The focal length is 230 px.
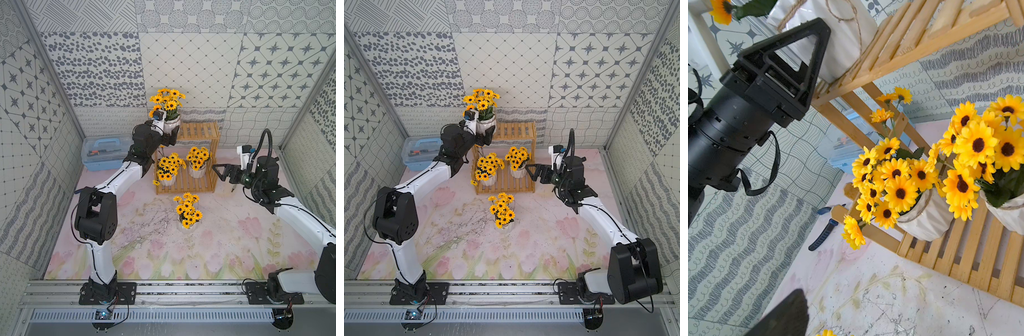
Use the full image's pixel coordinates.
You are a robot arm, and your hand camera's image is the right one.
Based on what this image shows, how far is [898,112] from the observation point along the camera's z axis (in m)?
0.377

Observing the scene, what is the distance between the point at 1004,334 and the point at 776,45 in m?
0.377

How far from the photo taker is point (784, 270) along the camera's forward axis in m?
0.805

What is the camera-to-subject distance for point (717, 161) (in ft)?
0.956

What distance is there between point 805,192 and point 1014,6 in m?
0.773

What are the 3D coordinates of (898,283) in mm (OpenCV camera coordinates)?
(78, 192, 411)

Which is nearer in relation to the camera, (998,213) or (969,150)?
(969,150)

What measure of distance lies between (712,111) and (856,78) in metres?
0.149

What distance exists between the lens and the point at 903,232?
44.8cm

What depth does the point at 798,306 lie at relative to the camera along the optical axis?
0.327ft

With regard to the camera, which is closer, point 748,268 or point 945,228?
point 945,228

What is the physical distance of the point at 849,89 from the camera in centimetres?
24.6

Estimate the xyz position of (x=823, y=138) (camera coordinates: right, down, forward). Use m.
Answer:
(-0.096, -0.094, 0.849)

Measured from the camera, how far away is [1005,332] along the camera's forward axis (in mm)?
243

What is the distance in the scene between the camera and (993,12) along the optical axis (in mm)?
111

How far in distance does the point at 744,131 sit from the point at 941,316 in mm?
336

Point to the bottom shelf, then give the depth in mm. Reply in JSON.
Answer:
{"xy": [980, 262], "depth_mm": 289}

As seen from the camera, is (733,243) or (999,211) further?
(733,243)
